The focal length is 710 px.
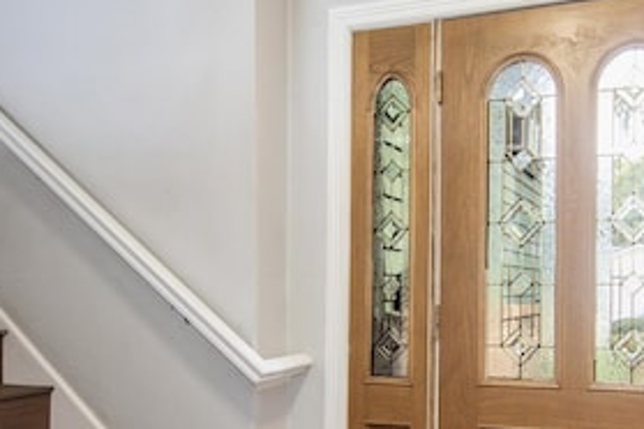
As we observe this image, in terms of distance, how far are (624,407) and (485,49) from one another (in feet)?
3.89

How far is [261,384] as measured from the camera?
220 cm

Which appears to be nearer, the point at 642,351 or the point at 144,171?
the point at 642,351

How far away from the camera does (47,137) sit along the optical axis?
2728 mm

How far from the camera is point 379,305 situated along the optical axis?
2.34 meters

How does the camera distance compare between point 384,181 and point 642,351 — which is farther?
point 384,181

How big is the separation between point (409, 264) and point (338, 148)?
0.45 metres

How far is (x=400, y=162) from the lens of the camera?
236 cm

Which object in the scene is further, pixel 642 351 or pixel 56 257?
pixel 56 257

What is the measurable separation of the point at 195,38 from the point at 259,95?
0.31 m

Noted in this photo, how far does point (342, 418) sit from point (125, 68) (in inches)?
55.0

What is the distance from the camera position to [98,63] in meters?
2.66

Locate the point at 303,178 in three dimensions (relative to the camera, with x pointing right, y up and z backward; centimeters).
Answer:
(-5, 11, -245)

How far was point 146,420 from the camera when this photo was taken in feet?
7.83

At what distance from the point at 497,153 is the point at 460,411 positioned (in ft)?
2.72

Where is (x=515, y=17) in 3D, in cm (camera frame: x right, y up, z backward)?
(61, 61, -222)

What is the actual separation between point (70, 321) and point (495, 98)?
5.34 ft

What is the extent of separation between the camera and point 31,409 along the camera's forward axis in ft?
8.15

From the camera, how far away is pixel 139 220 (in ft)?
8.22

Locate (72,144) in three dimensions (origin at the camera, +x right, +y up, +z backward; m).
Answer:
(-0.85, 0.23, -2.67)

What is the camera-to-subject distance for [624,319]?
77.4 inches
